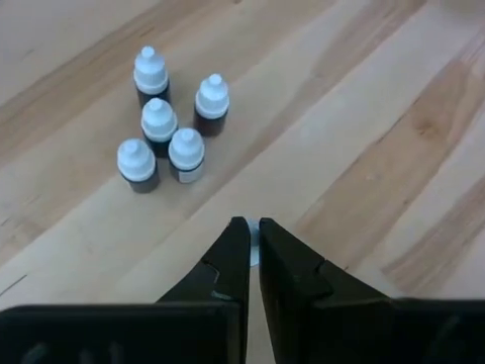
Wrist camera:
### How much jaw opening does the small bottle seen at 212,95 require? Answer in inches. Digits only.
0.7

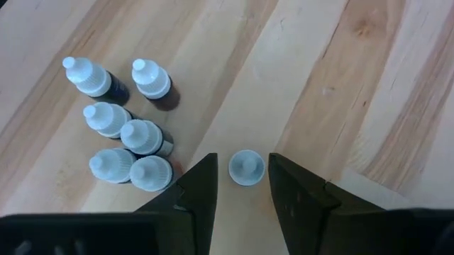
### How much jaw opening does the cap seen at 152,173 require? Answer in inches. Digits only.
0.8

